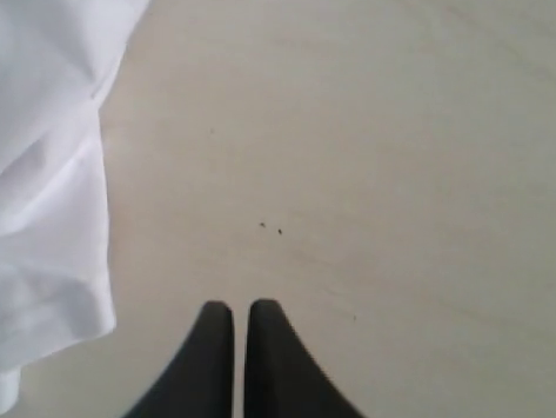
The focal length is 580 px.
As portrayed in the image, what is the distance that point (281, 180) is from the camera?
0.199 meters

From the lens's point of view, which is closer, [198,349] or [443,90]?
[198,349]

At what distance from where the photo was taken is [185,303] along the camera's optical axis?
0.215 metres

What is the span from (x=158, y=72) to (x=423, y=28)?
0.092m

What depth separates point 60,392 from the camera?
0.236 metres

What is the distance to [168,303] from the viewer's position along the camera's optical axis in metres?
0.217

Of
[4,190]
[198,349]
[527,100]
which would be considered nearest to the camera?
[198,349]

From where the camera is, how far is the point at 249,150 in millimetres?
201

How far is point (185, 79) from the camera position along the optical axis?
0.670 feet

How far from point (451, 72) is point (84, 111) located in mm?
129

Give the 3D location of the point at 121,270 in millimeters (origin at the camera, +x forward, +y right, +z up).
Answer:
(221, -60, -24)

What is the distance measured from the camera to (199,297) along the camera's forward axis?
213 mm

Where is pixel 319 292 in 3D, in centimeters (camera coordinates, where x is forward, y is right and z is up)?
(20.0, 1.4, -2.8)

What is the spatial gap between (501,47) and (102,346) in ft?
0.580

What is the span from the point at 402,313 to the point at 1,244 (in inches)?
6.02

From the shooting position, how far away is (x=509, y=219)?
0.180 meters

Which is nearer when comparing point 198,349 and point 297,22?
point 198,349

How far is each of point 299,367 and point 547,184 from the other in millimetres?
119

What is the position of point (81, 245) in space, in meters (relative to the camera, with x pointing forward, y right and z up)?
(0.224, -0.077, -0.014)

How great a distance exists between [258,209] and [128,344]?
0.076 meters

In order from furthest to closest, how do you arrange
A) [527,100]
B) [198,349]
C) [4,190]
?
1. [4,190]
2. [527,100]
3. [198,349]

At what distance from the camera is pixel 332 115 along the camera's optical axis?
0.191m

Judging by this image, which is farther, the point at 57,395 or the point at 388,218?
the point at 57,395
